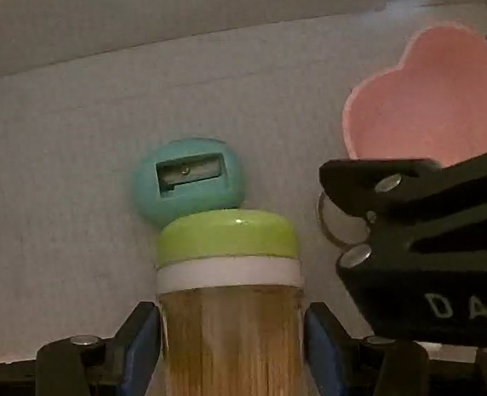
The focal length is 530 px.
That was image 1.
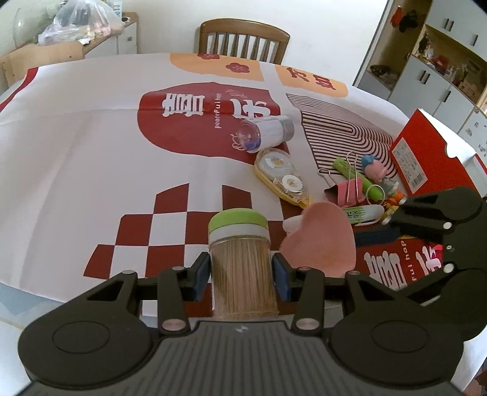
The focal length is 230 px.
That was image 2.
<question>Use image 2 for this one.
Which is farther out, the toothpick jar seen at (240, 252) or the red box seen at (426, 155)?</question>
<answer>red box</answer>
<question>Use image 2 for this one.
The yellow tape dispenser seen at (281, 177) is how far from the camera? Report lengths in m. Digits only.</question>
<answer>0.248</answer>
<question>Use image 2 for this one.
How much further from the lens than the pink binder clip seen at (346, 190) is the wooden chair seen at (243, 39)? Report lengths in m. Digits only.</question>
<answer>0.708</answer>
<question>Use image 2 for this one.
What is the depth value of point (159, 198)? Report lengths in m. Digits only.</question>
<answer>0.213</answer>
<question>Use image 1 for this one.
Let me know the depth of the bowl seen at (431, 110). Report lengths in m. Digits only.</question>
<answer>0.175</answer>
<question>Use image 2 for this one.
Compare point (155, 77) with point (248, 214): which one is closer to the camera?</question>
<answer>point (248, 214)</answer>
